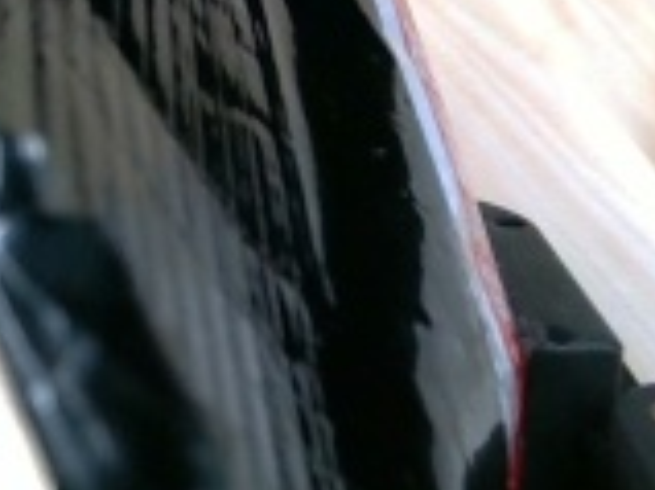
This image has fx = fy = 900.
(1) Depth check: is the surface at 632,224 in front of the surface at 516,2 from the camera's point of view?
Solution: yep
(2) Can you tell how far the surface at 574,236 is from the camera in inches? Number only.
Solution: 10.9
(3) So how far away from us is the surface at 426,30 in this picture in inches? Number only.
Solution: 13.0
(4) How far away does the surface at 644,158 sit from the point where this was shot in inches? Number only.
Solution: 11.2
